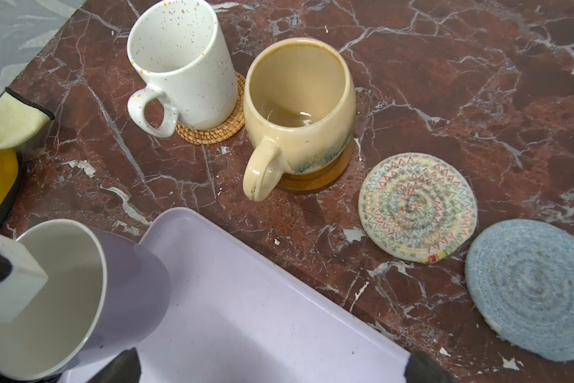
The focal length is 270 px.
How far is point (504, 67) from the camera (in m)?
0.30
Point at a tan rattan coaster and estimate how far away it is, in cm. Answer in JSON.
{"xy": [216, 134], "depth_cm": 32.6}
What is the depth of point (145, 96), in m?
0.24
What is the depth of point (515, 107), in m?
0.28
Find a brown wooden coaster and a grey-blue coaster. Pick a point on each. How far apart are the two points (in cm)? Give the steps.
Brown wooden coaster: pixel (311, 183), depth ≈ 28.2 cm
Grey-blue coaster: pixel (538, 282), depth ≈ 23.0 cm
Difference in the image plane ≈ 20.4 cm
Depth difference = 28.2 - 23.0 = 5.2 cm
Total distance = sqrt(difference in the image plane^2 + depth difference^2) = sqrt(20.4^2 + 5.2^2) = 21.1 cm
